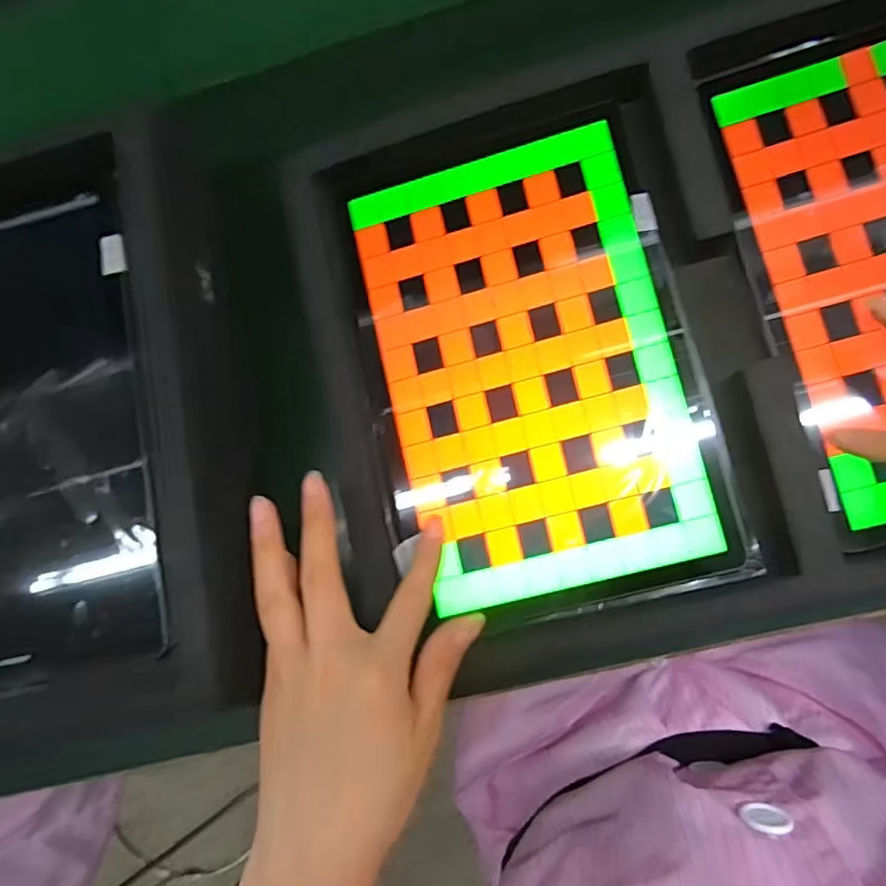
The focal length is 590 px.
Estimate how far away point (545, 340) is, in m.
0.299
